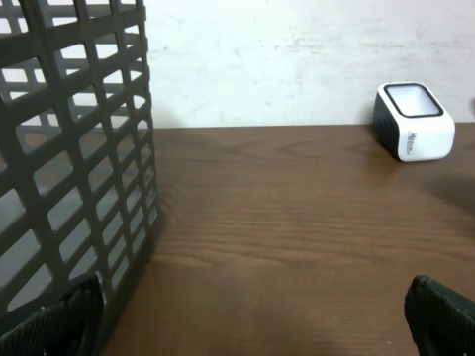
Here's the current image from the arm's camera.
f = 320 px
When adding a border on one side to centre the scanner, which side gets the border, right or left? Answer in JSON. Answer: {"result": "right"}
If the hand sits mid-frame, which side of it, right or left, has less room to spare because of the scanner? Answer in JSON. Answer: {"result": "right"}
